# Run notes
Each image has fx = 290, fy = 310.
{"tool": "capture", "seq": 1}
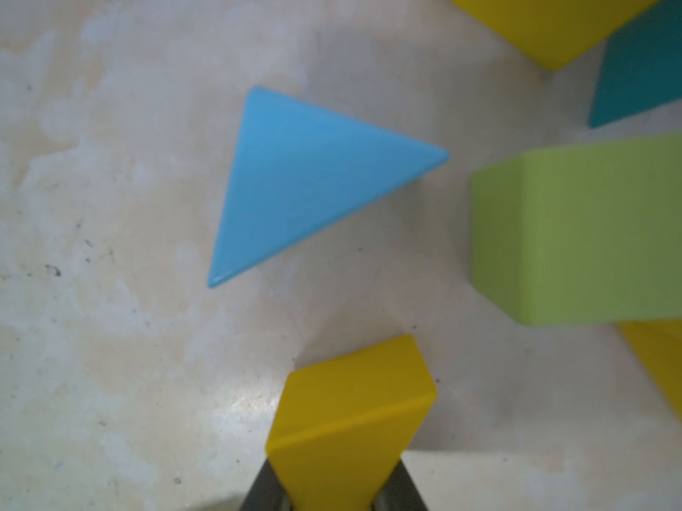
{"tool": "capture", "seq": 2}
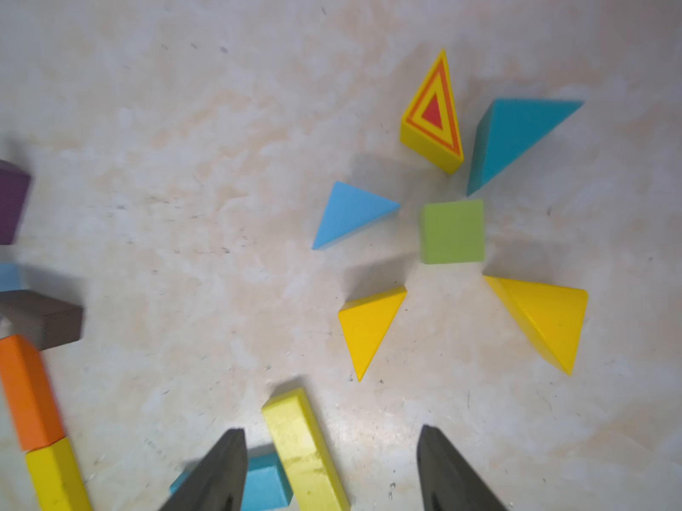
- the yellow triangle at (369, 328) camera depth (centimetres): 16.0
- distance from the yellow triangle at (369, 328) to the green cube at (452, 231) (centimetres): 6.6
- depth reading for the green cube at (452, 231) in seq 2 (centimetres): 14.8
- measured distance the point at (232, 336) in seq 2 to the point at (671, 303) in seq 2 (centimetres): 26.4
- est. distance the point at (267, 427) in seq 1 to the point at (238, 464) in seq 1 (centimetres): 2.0
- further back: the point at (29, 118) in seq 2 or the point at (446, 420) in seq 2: point at (29, 118) in seq 2
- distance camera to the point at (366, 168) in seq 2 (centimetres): 18.4
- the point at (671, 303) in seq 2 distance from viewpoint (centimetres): 15.9
